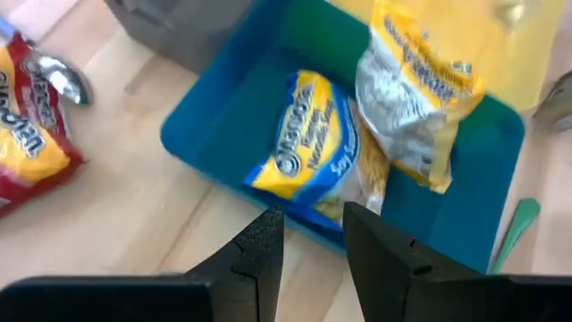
> How far is point column 138, row 269 from where the picture was taken (cm)?
About 23.5 cm from the camera.
> camera to the spoon at column 62, row 80 distance pls
Answer in cm.
25.3 cm, roughly.
> From where the camera stands, is point column 70, row 47 or point column 413, row 244 closer?
Point column 413, row 244 is closer.
